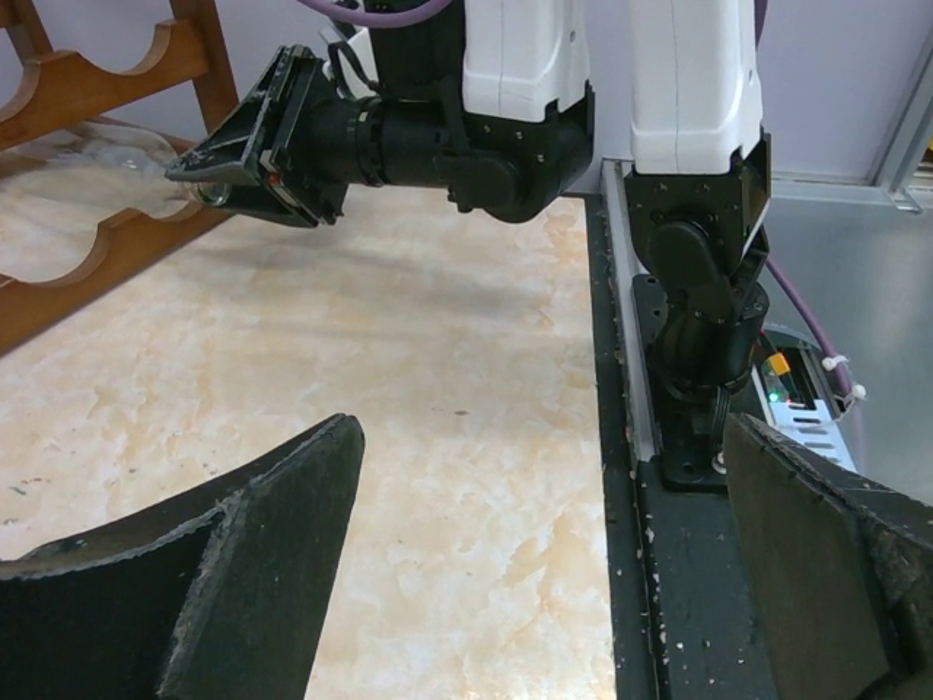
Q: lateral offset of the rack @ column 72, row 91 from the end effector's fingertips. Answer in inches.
The side-to-side move that centers the gripper on the rack @ column 72, row 91 is 11.5 in left.

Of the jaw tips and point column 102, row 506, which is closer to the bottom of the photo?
Point column 102, row 506 is nearer the bottom of the photo than the jaw tips.

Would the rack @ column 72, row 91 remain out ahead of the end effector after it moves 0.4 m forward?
No.

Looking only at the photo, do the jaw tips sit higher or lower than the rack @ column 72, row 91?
The jaw tips are lower in the photo.

